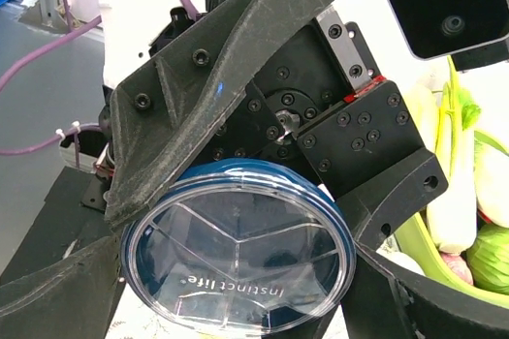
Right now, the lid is 3cm from the gripper tips.
